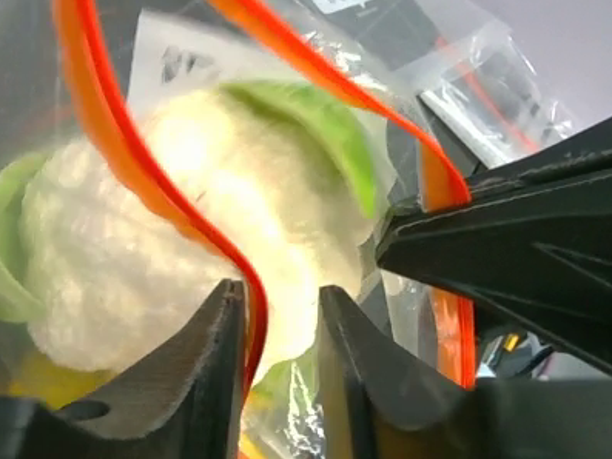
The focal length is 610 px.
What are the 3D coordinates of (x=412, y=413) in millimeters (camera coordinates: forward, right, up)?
(70, 12, -21)

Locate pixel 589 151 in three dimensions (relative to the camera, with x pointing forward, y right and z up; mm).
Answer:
(145, 68, 19)

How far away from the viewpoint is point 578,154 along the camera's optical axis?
145 millimetres

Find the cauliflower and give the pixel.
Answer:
(85, 273)

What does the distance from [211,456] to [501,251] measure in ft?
0.289

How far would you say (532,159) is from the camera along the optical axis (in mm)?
152

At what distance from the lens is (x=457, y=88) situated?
2.037 ft

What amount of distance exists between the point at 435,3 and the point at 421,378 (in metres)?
0.637

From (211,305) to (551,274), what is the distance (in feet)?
0.278

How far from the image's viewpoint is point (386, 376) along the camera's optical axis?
3.43 inches

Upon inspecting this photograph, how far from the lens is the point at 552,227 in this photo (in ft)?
0.459

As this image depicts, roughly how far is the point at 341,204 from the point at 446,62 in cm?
47.2

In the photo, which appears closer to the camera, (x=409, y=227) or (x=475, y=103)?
(x=409, y=227)

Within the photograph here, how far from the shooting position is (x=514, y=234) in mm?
144

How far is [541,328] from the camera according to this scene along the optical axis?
16.1cm

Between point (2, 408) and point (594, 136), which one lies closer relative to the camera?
point (2, 408)

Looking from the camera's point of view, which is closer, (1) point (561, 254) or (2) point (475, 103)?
(1) point (561, 254)

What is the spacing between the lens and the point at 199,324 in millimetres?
112
